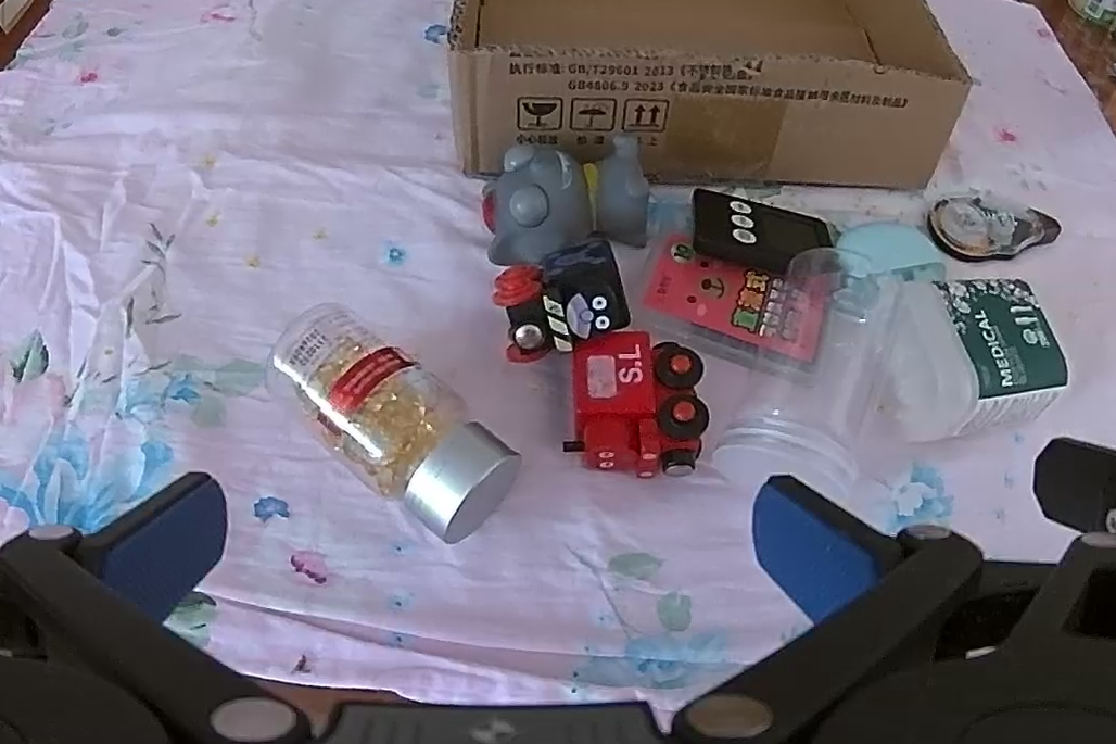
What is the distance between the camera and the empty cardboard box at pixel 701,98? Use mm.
Somewhere near 346 mm.
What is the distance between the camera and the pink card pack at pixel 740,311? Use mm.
Somewhere near 333 mm.
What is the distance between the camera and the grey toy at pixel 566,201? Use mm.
Somewhere near 338 mm.
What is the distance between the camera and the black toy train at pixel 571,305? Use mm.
Somewhere near 295 mm.
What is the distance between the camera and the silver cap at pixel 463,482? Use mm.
Somewhere near 253 mm.
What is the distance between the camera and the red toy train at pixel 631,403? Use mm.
Somewhere near 285 mm.
